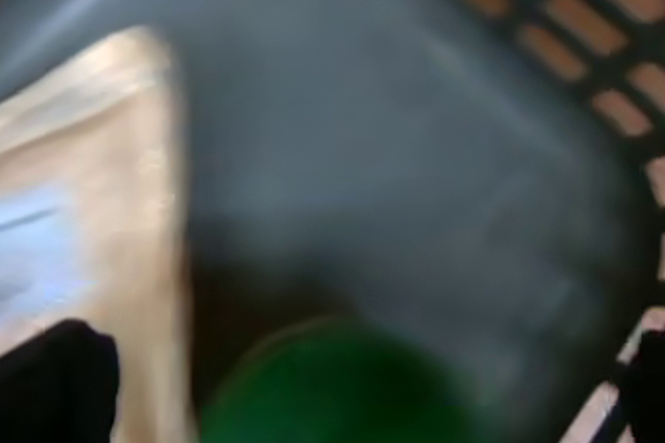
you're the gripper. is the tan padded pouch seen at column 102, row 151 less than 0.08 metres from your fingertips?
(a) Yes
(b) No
(b)
